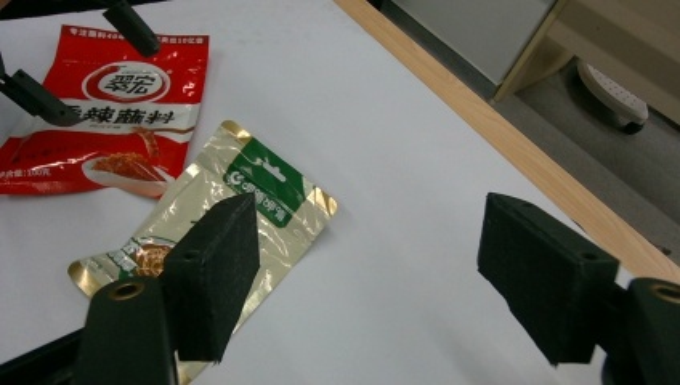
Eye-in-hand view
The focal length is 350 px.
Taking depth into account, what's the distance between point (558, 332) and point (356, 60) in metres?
0.454 m.

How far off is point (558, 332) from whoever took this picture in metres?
0.071 m.

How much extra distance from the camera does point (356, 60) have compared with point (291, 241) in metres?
0.175 m.

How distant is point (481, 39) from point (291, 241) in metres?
1.442 m.

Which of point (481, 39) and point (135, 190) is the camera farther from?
Point (481, 39).

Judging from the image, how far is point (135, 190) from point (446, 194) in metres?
0.297 m.

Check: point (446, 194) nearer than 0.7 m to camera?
Yes.

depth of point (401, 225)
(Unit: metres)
0.335 m.

